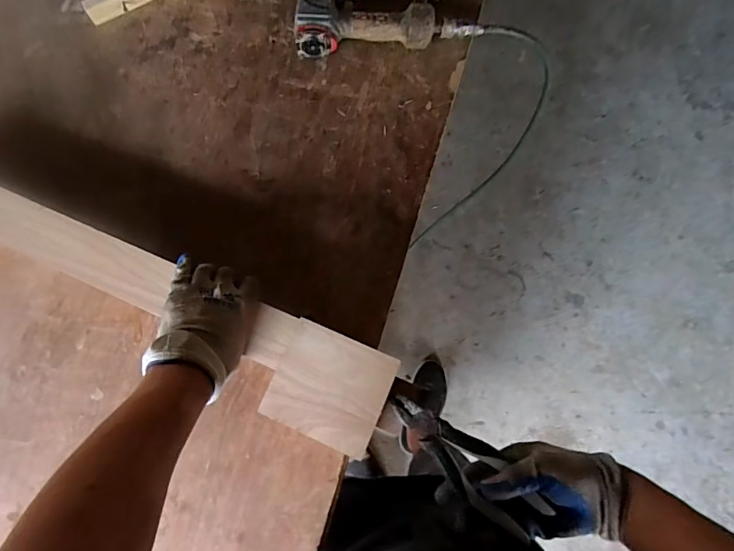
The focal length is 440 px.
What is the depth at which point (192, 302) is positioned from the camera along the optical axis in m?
0.447

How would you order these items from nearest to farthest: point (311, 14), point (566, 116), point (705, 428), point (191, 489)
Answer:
point (191, 489), point (311, 14), point (705, 428), point (566, 116)

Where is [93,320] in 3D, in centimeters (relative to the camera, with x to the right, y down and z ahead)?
(-36.9, 6.1, 54.6)

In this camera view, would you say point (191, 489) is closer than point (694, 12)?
Yes

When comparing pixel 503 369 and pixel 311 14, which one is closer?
pixel 311 14

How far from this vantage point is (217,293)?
455 millimetres

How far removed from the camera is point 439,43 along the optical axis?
66.1 centimetres

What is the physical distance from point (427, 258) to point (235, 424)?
91.9 cm

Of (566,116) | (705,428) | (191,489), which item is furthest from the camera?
(566,116)

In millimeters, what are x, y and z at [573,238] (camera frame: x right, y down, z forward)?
(603, -109, 1370)

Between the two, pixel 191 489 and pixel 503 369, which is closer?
pixel 191 489

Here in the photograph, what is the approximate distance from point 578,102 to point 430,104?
1.039 m

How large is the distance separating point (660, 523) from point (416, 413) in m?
0.224

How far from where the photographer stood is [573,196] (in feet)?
4.566

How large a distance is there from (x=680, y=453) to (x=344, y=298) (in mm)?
1152

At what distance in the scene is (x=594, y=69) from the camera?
146.6 centimetres

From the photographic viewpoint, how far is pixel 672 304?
52.11 inches

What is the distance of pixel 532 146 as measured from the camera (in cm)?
139.5

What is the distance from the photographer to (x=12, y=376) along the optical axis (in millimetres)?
521

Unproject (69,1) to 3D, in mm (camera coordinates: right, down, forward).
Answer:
(-459, -421, 634)

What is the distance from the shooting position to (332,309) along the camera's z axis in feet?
1.878

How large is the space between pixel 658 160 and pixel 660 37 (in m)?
0.408

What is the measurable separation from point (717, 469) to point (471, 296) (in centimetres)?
73.3
